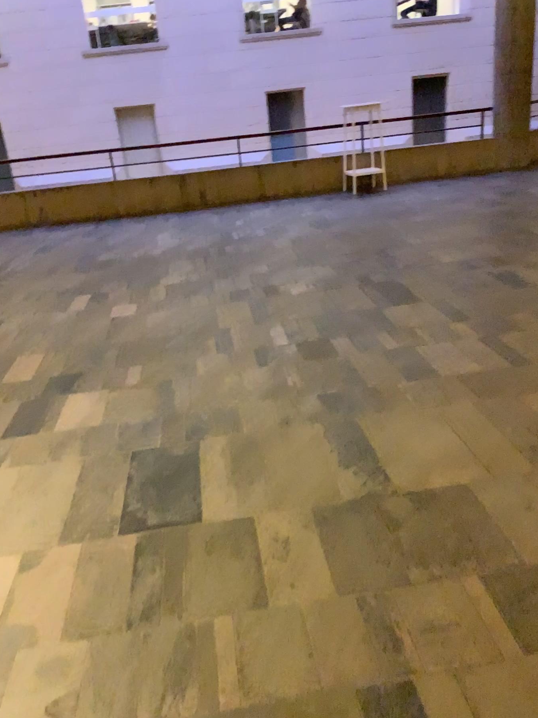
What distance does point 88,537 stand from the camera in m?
2.24

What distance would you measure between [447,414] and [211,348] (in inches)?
64.2

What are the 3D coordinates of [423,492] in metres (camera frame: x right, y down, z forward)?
(0.56, 0.48, 2.31)

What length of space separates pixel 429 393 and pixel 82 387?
1.89 metres

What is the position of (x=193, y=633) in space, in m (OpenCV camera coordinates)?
(-0.21, 0.76, 1.78)

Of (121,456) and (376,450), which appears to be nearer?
(376,450)

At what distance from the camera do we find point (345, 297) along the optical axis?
183 inches

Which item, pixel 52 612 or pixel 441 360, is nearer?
pixel 52 612

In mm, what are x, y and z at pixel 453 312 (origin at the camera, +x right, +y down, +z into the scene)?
(1174, -295, 4058)

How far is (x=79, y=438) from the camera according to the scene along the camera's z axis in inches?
117

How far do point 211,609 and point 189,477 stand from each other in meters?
0.75

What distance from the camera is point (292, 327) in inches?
163

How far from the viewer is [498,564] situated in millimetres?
1923

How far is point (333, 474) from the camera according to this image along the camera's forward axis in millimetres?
2476

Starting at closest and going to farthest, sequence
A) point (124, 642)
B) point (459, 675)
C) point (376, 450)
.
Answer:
1. point (459, 675)
2. point (124, 642)
3. point (376, 450)

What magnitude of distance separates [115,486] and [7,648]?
81 cm

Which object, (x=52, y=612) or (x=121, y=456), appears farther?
(x=121, y=456)

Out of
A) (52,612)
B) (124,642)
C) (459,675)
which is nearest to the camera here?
(459,675)

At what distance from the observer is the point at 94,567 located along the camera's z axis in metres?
2.08

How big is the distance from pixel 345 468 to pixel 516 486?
2.05ft

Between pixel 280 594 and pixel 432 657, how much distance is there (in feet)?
1.53

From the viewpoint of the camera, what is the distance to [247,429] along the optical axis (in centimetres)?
288

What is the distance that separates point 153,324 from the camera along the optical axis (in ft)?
14.8
